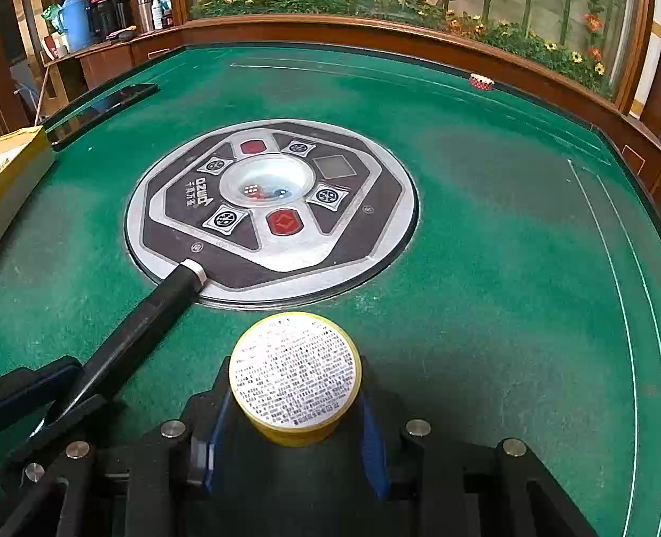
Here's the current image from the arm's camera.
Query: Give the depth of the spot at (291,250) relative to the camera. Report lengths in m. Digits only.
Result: 0.17
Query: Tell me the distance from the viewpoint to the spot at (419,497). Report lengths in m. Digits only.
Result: 0.06
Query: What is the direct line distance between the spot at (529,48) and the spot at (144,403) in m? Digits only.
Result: 1.33
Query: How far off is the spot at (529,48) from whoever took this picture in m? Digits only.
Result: 0.80
